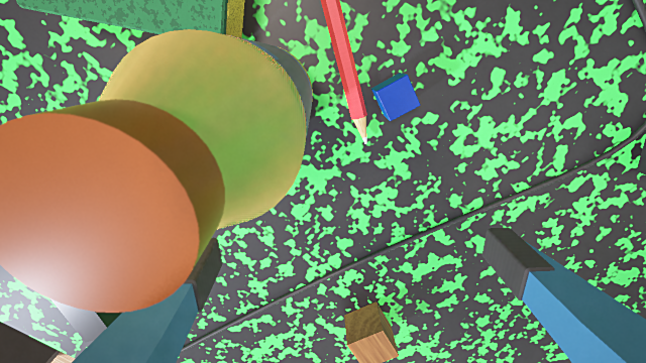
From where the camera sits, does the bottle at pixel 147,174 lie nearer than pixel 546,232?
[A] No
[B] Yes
B
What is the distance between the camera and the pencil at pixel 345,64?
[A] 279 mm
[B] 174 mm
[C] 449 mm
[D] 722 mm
B
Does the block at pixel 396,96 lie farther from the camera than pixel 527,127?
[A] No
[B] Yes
A
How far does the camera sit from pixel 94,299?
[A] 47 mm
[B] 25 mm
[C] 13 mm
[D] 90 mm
A
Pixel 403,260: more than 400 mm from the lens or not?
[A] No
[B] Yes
A
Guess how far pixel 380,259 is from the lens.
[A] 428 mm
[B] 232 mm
B
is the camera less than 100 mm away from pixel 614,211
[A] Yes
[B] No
B
